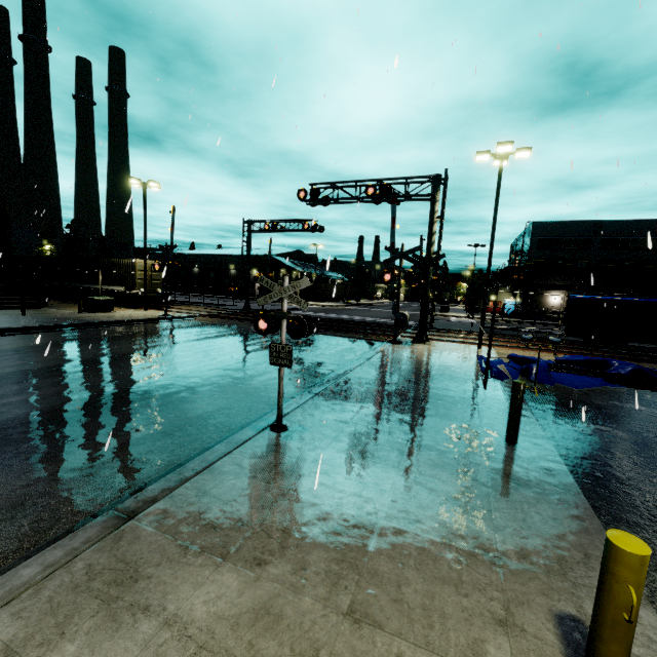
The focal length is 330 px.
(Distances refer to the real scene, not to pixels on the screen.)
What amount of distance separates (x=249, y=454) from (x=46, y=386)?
6.84 meters

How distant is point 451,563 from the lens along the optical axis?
3314 millimetres

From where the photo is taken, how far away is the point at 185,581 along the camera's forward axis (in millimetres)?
2932

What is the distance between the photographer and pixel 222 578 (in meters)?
2.98

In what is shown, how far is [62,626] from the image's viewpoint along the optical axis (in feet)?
8.19

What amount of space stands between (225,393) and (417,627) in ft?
23.0

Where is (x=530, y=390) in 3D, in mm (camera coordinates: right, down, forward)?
(6328, 1948, 10305)

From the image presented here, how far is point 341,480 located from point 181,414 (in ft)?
14.1

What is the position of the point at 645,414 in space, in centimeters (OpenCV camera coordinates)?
(846, 229, 877)

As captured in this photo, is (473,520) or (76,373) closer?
(473,520)

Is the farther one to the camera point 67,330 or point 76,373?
point 67,330

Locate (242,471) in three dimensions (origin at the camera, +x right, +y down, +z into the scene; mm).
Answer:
(-1225, 2047, 4695)

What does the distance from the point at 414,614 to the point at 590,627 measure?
4.08 ft

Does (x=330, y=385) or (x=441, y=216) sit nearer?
(x=330, y=385)

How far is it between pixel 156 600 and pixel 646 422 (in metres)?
10.8

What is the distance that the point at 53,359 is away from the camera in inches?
435

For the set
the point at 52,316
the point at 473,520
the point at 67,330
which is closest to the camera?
the point at 473,520

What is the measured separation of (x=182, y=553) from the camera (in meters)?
3.23

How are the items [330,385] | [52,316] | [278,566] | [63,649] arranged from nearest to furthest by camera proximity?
[63,649]
[278,566]
[330,385]
[52,316]

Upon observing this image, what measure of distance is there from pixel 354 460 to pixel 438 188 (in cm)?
1604

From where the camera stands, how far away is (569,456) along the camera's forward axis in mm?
6098

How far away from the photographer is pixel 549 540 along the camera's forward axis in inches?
146

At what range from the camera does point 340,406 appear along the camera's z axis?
7578 millimetres
